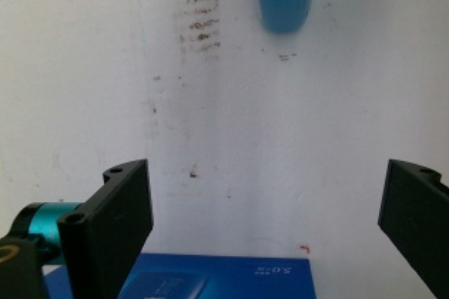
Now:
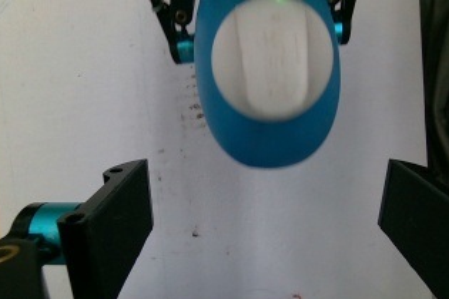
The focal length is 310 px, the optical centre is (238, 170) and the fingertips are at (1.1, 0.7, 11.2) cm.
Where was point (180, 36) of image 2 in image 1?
out of view
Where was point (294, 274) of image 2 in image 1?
[303, 223]
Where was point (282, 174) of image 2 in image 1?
[295, 108]
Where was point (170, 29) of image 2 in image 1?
out of view
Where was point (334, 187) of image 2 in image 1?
[354, 124]
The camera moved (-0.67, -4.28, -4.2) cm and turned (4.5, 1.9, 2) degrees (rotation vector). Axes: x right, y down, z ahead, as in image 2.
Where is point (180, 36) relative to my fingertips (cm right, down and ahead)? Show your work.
Match in image 1: out of view, so can't triangulate
Depth by eye ≈ 15.8 cm
Right of the camera = (x - centre x) × depth / focal length = (180 - 238) × 15.8 / 310 = -3.0 cm
Down from the camera = (y - centre y) × depth / focal length = (36 - 170) × 15.8 / 310 = -6.8 cm
Offset = (right, down, depth) - fingertips = (-3.0, -6.8, 15.8) - (1.1, 0.7, 11.2) = (-4.1, -7.5, 4.6) cm
If I closed now, would that point be between the fingertips? no
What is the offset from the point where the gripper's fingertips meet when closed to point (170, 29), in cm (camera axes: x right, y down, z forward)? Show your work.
Match in image 1: out of view, so can't triangulate
Depth by eye ≈ 15.7 cm
Right of the camera = (x - centre x) × depth / focal length = (170 - 238) × 15.7 / 310 = -3.4 cm
Down from the camera = (y - centre y) × depth / focal length = (29 - 170) × 15.7 / 310 = -7.1 cm
Offset = (right, down, depth) - fingertips = (-3.4, -7.1, 15.7) - (1.1, 0.7, 11.2) = (-4.5, -7.8, 4.5) cm
If I closed now, would that point be between the fingertips? no
